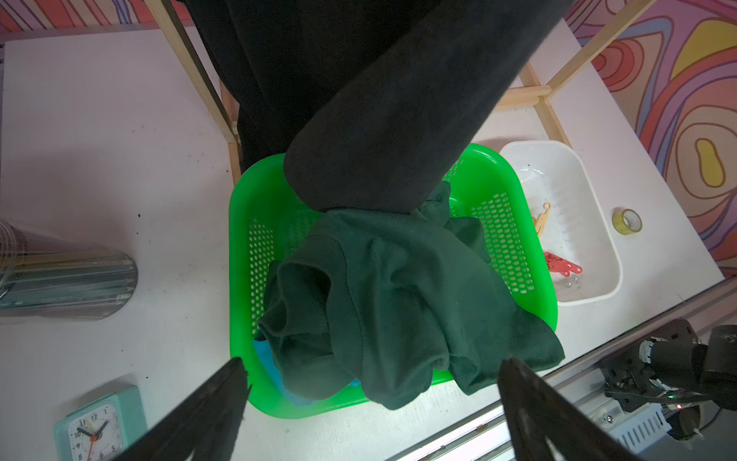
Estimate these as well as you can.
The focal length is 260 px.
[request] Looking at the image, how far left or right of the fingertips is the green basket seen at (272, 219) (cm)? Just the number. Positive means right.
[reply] -13.5
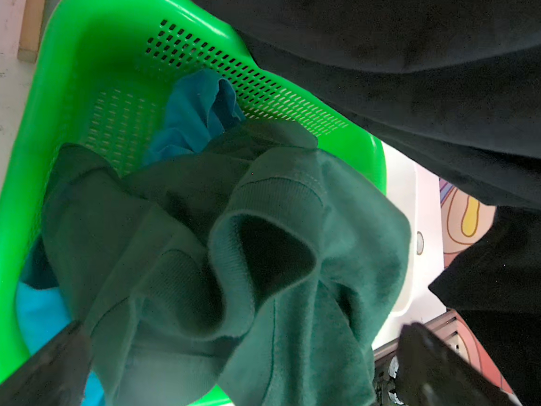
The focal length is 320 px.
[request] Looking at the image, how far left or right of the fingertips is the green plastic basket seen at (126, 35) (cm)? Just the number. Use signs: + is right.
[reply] -8.6
